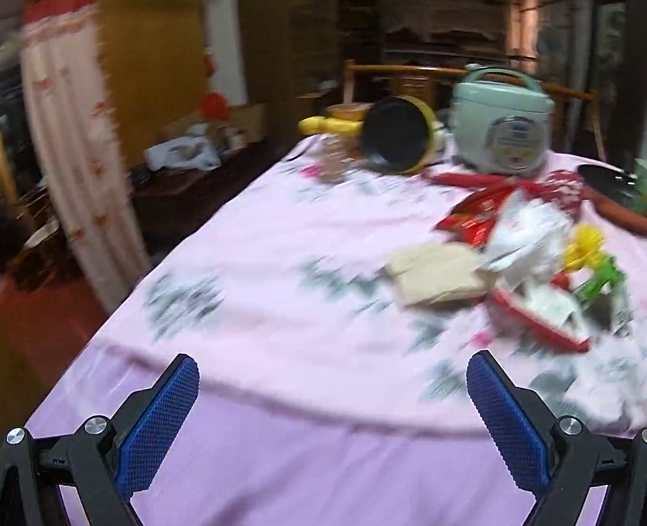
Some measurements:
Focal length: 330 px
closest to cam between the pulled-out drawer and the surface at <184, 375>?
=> This photo doesn't show any pulled-out drawer.
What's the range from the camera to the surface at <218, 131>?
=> Approx. 2046 millimetres
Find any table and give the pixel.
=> <279, 483>
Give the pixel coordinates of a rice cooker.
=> <502, 125>
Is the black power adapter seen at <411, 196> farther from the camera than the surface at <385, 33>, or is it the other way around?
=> I don't see a black power adapter.
